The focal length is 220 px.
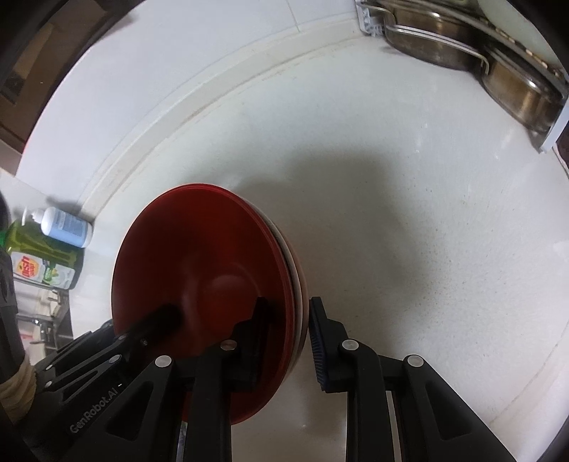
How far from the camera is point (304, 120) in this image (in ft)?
0.746

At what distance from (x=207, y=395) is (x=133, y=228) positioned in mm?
116

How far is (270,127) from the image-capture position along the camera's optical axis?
239 millimetres

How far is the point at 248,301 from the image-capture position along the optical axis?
146 mm

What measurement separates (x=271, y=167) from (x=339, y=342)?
7.39 inches

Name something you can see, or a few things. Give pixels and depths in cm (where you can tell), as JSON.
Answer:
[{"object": "green soap bottle", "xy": [42, 263]}, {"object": "red bowl", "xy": [199, 256], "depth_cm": 14.8}]

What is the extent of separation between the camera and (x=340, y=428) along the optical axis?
5.02 inches

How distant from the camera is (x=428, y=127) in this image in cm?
18.0

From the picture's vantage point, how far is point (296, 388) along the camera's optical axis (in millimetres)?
150

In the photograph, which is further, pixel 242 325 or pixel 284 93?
pixel 284 93

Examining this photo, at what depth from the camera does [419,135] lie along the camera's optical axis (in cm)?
18.0

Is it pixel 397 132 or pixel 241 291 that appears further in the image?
pixel 397 132

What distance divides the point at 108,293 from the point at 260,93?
0.393m

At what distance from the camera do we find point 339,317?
0.519ft

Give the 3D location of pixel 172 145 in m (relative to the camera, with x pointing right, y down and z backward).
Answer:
(-0.191, -0.165, -0.300)

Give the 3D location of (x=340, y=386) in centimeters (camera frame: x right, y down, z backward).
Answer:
(1.9, 5.1, -6.5)

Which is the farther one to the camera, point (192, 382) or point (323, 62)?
point (323, 62)

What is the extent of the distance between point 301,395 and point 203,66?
1.472ft
